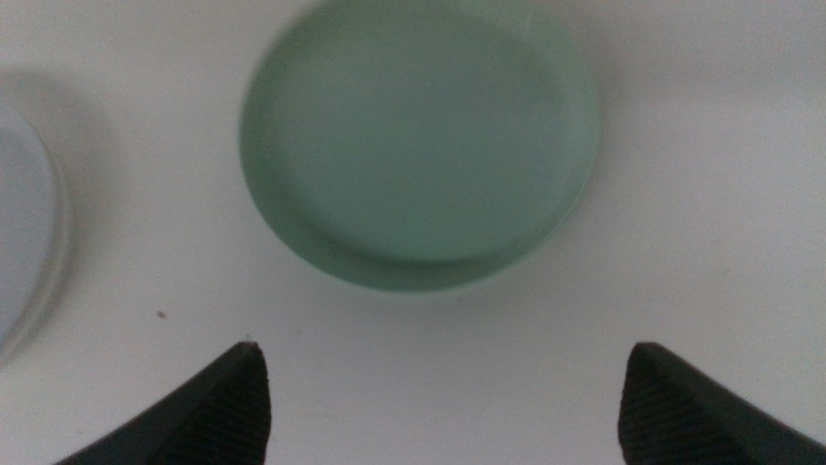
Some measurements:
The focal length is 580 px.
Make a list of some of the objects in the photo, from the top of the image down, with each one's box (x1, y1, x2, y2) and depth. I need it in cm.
- green plate: [241, 0, 600, 291], 32.3 cm
- white plate: [0, 102, 68, 363], 32.6 cm

